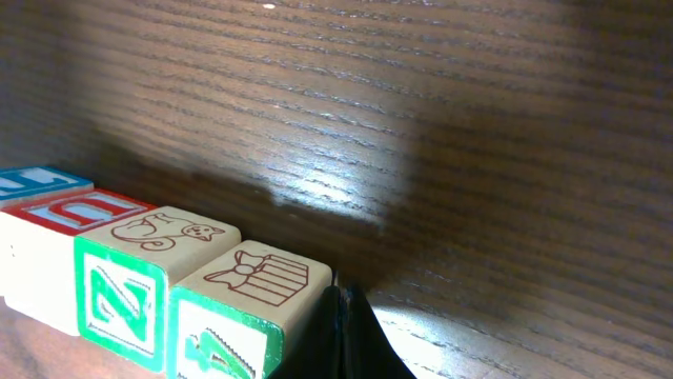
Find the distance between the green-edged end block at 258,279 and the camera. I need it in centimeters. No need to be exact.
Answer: around 9 cm
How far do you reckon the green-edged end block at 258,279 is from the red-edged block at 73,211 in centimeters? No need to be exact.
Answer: around 6 cm
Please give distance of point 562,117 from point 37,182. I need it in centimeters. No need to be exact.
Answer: around 16 cm
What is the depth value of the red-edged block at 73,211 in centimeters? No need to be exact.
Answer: around 10 cm
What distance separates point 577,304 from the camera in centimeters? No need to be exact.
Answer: around 8 cm
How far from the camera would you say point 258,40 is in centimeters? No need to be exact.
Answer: around 9 cm
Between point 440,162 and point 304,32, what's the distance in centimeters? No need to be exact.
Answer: around 5 cm
